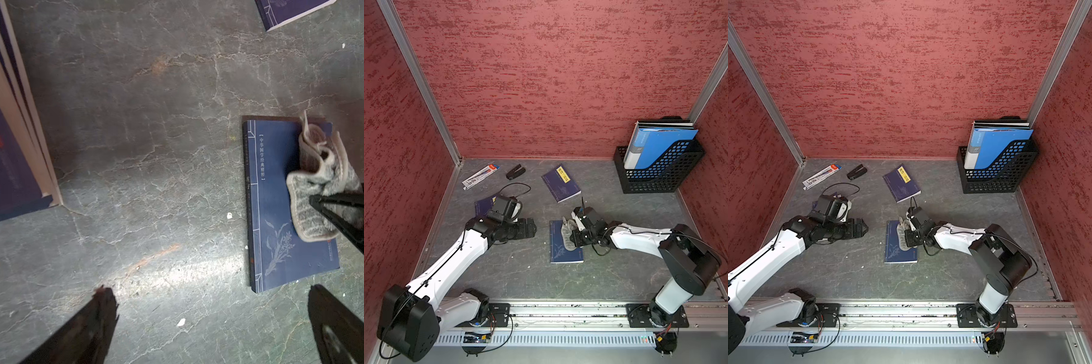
- hmm, the bunched grey cloth @ (312, 183)... left of my hand or right?
= right
- Would a 0.3 metres advance of the TCP along its approach vector fall short of the bunched grey cloth @ (312, 183)? (Y/N)
= N.
